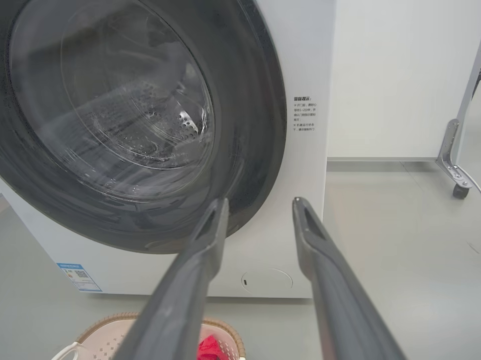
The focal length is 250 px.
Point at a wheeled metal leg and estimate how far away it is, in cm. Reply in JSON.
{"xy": [463, 181], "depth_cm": 82.4}
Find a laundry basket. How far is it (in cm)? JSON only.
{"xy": [95, 345], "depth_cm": 39.5}
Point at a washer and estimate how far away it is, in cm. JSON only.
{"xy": [140, 106], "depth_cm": 37.6}
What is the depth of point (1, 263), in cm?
69.9
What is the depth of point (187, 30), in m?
0.259
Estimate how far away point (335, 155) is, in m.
0.956
